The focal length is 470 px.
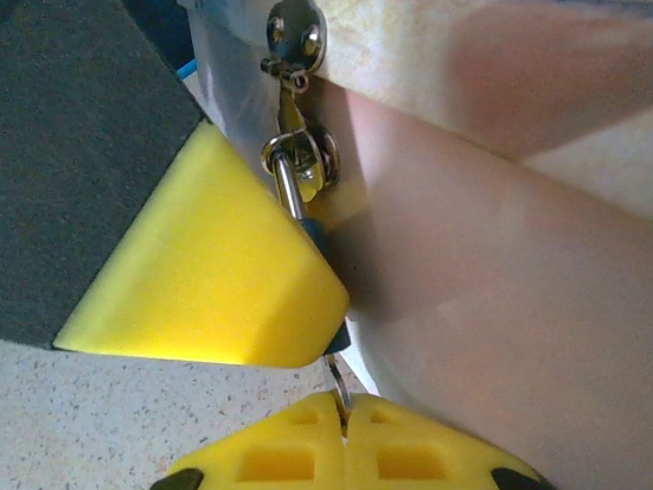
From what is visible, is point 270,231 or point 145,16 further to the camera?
point 145,16

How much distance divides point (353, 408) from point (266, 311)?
2.6cm

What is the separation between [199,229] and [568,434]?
0.177ft

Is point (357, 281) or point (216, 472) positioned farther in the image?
point (357, 281)

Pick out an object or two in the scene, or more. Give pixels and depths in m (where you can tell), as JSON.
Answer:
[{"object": "key", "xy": [335, 374]}, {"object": "counter", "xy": [29, 431], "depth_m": 0.277}, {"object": "padlock", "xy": [313, 235]}]

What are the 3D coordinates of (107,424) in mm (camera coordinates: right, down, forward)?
(-119, 98, 254)

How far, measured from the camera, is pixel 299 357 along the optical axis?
79 millimetres

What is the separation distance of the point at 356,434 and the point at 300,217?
39mm

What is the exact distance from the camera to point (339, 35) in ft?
0.216

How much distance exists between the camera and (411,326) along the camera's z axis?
0.260ft

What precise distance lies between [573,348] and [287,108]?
6.5 cm

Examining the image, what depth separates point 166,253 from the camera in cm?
6.2

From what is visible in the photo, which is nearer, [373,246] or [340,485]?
[340,485]

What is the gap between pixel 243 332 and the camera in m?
0.071

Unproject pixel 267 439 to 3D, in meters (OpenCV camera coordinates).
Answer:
(-0.009, 0.031, 0.073)

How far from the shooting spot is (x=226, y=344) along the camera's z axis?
7.0cm

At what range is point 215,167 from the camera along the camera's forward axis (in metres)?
0.063

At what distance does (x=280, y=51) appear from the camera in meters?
0.079
